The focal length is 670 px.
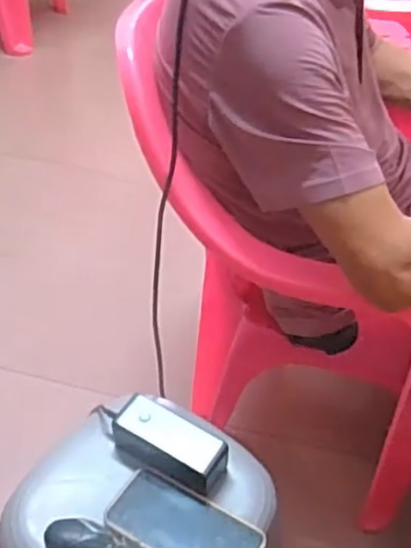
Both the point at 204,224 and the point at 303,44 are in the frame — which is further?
the point at 204,224

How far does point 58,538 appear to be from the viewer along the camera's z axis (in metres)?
0.721

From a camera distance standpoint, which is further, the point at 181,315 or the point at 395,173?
the point at 181,315

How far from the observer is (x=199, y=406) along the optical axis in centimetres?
110.5

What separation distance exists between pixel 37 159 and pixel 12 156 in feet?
0.213

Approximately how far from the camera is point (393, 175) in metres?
0.841

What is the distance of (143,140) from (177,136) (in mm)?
37

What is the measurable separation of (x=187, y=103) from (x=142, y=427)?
1.185 feet

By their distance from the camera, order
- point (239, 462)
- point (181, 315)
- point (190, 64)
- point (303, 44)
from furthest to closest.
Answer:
point (181, 315), point (239, 462), point (190, 64), point (303, 44)

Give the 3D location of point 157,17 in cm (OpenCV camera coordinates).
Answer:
(-5.6, -29.9, 78.3)

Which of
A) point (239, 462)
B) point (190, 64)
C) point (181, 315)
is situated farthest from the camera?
point (181, 315)

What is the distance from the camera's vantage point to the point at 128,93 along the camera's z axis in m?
0.718

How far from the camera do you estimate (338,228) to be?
0.665m

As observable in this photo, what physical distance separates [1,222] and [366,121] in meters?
1.062

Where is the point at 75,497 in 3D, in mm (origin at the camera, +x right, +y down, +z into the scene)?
(-145, 250, 767)

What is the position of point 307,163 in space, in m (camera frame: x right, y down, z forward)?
(0.100, -0.108, 0.646)

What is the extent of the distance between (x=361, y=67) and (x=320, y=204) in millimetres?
272

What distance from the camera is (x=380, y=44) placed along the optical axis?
1.028 metres

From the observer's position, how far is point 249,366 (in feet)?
3.306

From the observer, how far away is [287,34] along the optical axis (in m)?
0.611

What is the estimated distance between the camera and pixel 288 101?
0.635 meters

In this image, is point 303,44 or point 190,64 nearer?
point 303,44

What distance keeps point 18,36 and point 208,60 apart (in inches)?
63.85
